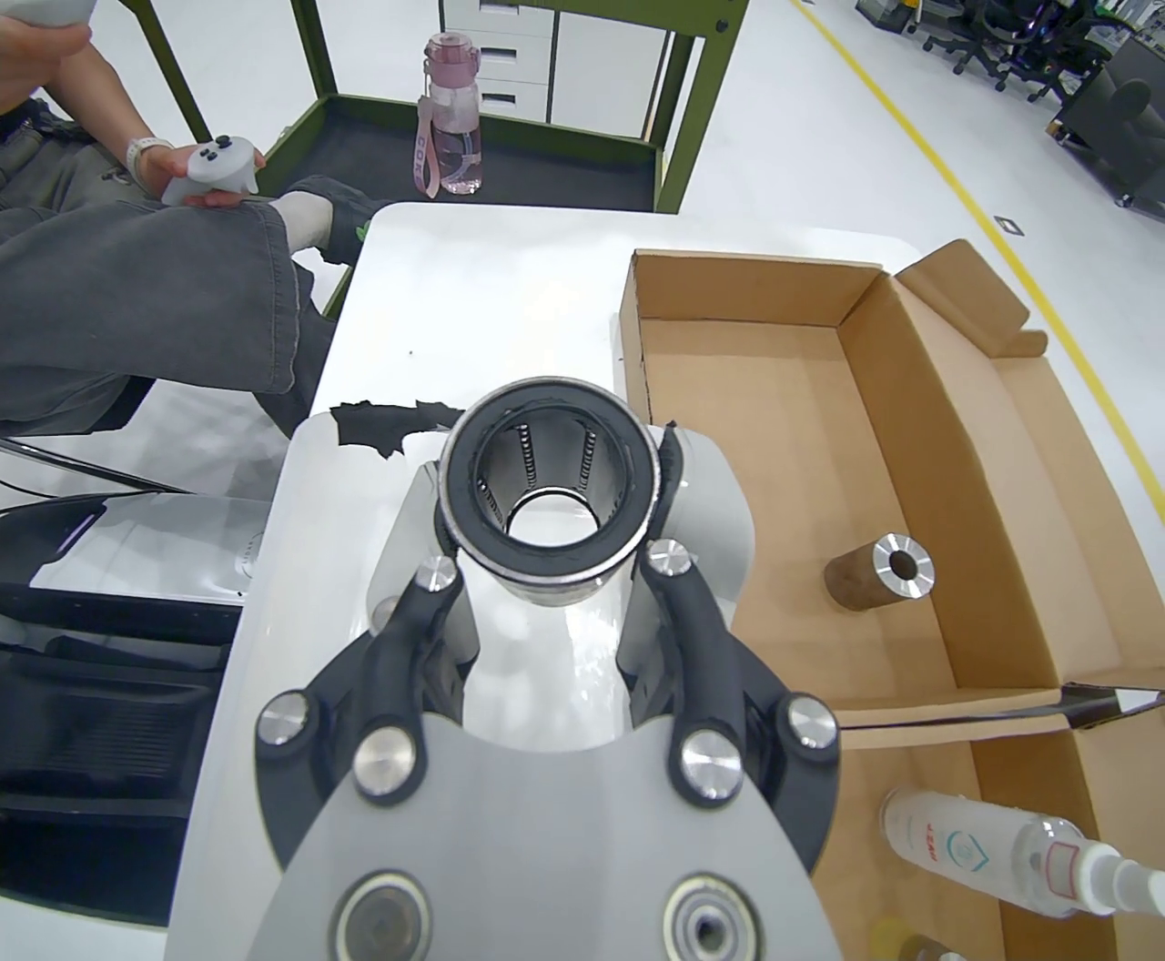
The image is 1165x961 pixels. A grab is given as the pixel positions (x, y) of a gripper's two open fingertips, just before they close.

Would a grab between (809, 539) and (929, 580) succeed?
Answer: Yes

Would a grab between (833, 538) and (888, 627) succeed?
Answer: Yes

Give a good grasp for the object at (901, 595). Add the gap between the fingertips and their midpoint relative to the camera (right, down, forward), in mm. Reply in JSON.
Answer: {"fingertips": [[848, 531], [891, 622]], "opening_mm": 60, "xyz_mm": [195, 74, 270]}

